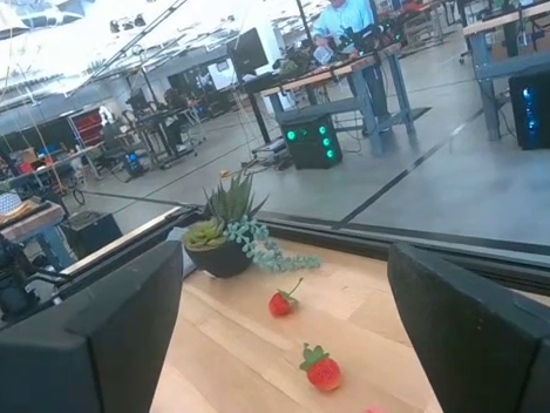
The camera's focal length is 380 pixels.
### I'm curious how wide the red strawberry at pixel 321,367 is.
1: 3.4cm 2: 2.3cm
2: 2.3cm

